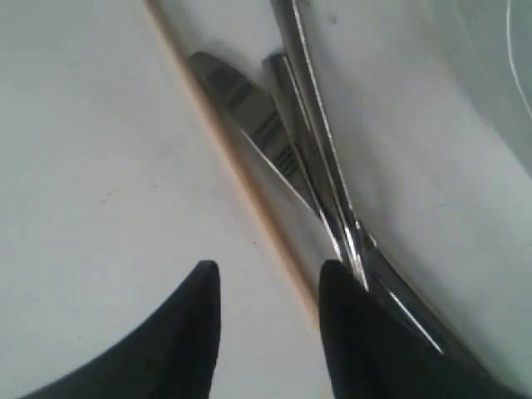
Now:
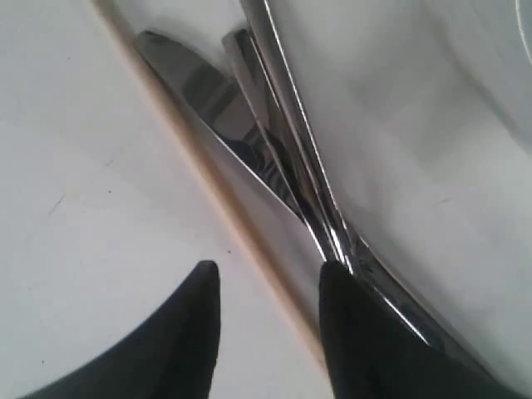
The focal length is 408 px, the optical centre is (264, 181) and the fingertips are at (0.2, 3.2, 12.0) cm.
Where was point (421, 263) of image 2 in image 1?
[423, 261]
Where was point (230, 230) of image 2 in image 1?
[256, 224]
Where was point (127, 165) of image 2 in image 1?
[172, 162]
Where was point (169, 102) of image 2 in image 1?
[213, 112]
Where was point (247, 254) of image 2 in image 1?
[271, 245]
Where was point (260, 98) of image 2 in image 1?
[290, 111]
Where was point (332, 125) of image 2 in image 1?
[349, 132]
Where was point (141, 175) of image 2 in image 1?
[183, 172]
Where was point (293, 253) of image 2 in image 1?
[310, 247]
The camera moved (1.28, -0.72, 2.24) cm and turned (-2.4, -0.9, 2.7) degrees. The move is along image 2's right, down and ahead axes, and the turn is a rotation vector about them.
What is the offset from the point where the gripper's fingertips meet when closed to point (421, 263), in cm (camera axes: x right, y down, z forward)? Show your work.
Same point in image 1: (423, 261)
Lens distortion: small
With the camera's turn undone = (423, 261) rotated by (2.4, 0.9, -2.7) degrees = (432, 236)
Parallax in y = 236 − 263 = -27 px
Pixels from centre = 236 − 181 = 55 px
Depth = (focal length × move down − pixels from centre × move ahead) / parallax = (408 × (-0.72) − 55 × 2.24) / (-27) = (-293.76 − 123.2) / (-27) = -416.96 / (-27) = 15.4 cm
Right of the camera = (x − centre x) × depth / focal length = (421 − 264) × 15.4 / 408 = 5.9 cm
Down from the camera = (y − centre y) × depth / focal length = (263 − 181) × 15.4 / 408 = 3.1 cm
Offset = (right, down, depth) − fingertips = (5.9, 3.1, 15.4) − (0.2, 3.2, 12.0) = (5.7, -0.1, 3.4) cm
Would closing now pinch that exact spot? no
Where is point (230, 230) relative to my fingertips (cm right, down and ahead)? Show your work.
Same point in image 1: (256, 224)
Lens distortion: small
With the camera's turn undone = (256, 224) rotated by (2.4, 0.9, -2.7) degrees = (264, 207)
Parallax in x = 264 − 230 = 34 px
Pixels from centre = 264 − 264 = 0 px
Depth = (focal length × move right − pixels from centre × move ahead) / parallax = (408 × 1.28 − 0 × 2.24) / 34 = (522.24 − 0) / 34 = 522.24 / 34 = 15.4 cm
Right of the camera = (x − centre x) × depth / focal length = (230 − 264) × 15.4 / 408 = -1.3 cm
Down from the camera = (y − centre y) × depth / focal length = (230 − 181) × 15.4 / 408 = 1.8 cm
Offset = (right, down, depth) − fingertips = (-1.3, 1.8, 15.4) − (0.2, 3.2, 12.0) = (-1.5, -1.4, 3.4) cm
Would closing now pinch that exact spot? no
